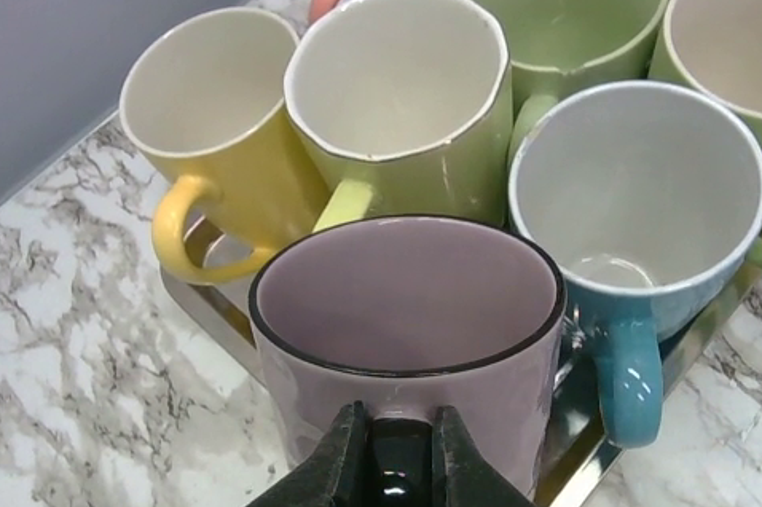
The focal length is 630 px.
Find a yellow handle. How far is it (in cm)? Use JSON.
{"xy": [190, 188], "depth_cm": 24.4}
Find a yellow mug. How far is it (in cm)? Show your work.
Position in the image: (203, 113)
Endpoints: (196, 16), (248, 275)
Span in the image = sqrt((248 - 196)^2 + (275 - 16)^2) = 264 px
Actual span ≈ 11.4 cm
Depth = focal length * actual span / span in the image = 630 * 11.4 / 264 = 27.2 cm
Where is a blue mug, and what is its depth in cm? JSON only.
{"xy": [640, 180], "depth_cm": 22.6}
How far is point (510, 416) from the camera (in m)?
0.165
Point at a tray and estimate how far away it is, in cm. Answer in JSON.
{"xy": [579, 455], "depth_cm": 27.2}
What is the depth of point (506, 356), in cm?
15.3
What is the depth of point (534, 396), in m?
0.168
